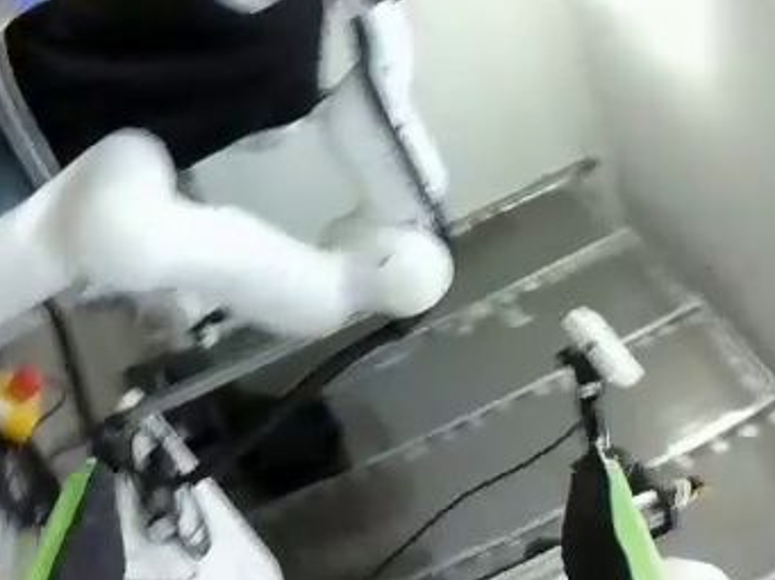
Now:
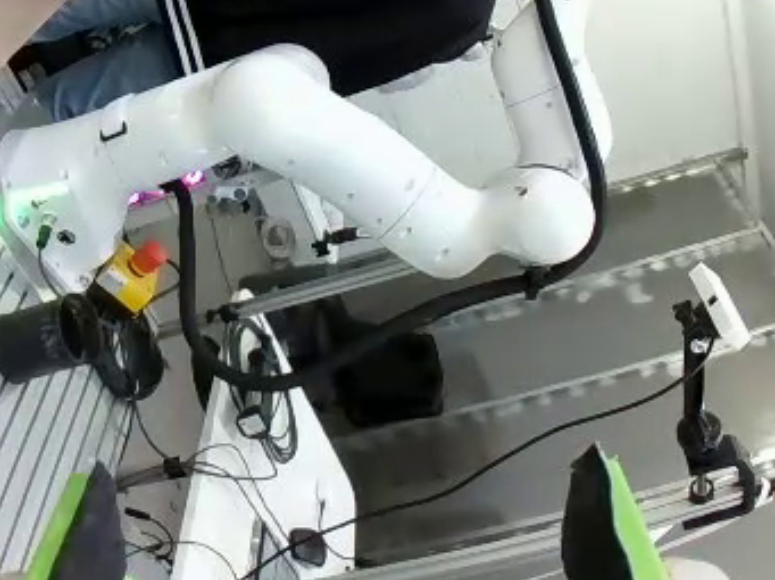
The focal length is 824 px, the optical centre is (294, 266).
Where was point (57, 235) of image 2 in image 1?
out of view
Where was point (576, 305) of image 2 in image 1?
[460, 338]
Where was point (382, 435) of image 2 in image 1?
[293, 501]
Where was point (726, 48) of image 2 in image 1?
[562, 63]
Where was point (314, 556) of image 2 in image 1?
out of view
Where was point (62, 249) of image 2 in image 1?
out of view
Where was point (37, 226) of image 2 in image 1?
out of view
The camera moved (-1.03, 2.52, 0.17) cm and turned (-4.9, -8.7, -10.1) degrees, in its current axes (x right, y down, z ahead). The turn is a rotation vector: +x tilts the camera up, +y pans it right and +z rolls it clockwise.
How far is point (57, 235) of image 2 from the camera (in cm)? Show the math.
Same point in image 1: out of view, so can't triangulate
Estimated depth ≈ 96.9 cm
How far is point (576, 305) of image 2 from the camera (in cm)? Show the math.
Same point in image 1: (460, 338)
Lens distortion: too large to triangulate
Estimated depth ≈ 350.9 cm
